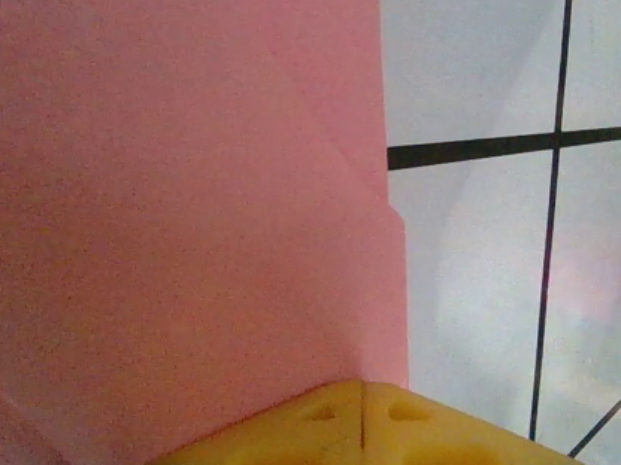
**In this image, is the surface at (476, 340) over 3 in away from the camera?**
yes

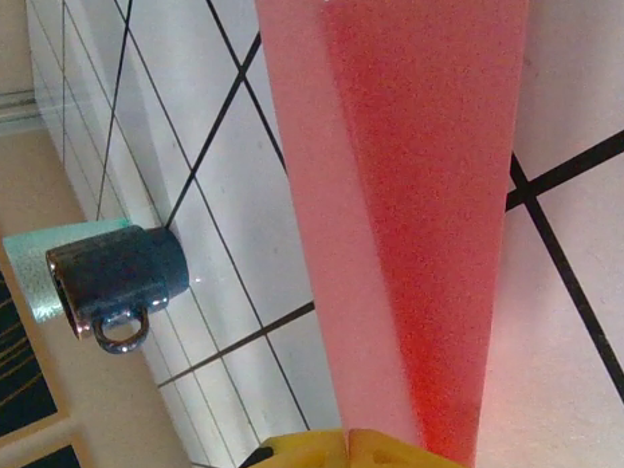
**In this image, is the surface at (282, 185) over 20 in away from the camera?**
no

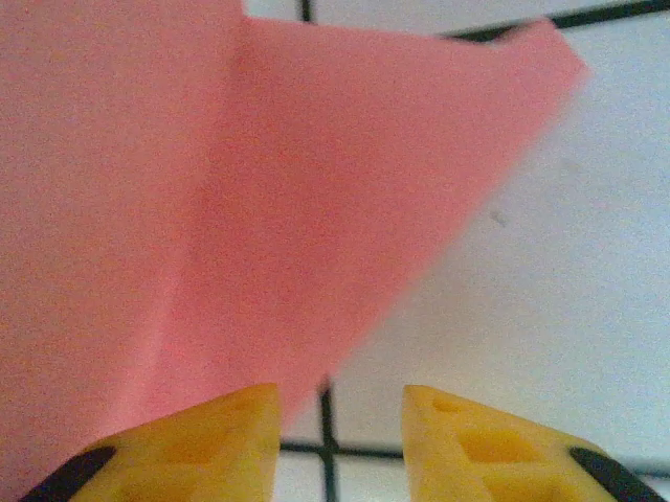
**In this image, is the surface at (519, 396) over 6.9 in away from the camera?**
no

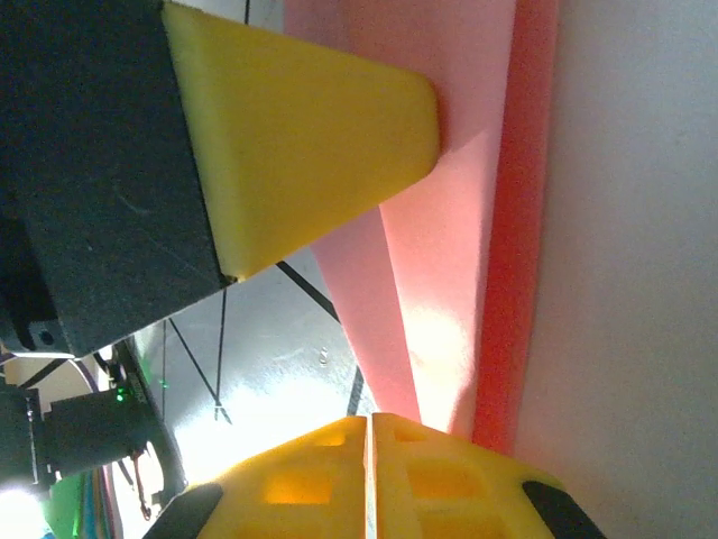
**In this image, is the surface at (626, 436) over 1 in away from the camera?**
yes

